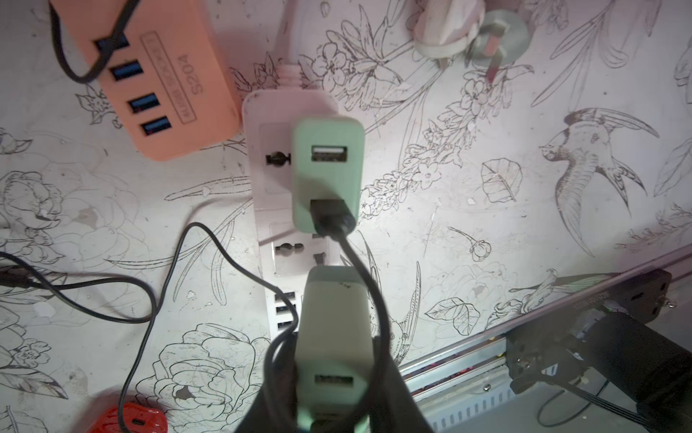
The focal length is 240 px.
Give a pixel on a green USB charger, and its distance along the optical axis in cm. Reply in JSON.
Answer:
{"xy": [333, 319], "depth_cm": 8.5}

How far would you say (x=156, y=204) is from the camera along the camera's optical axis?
0.151m

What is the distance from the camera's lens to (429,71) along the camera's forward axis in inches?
6.14

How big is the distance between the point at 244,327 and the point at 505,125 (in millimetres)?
248

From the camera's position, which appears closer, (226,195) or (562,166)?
(226,195)

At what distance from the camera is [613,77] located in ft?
0.606

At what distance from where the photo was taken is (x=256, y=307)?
191 mm

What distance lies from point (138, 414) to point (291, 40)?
10.83 inches

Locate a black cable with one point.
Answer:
(359,269)

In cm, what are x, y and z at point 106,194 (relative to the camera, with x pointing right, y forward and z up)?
(-13.5, 14.3, 1.0)

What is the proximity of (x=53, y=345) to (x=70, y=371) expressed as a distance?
25mm

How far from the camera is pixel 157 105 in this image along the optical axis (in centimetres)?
10.8

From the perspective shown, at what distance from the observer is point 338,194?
8.9 cm

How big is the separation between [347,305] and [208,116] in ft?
0.329

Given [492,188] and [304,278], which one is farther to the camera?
[492,188]

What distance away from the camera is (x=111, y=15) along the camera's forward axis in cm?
9.5

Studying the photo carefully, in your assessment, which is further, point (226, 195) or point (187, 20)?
point (226, 195)

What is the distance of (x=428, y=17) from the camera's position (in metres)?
0.124

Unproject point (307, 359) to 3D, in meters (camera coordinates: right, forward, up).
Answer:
(-0.008, 0.075, -0.042)
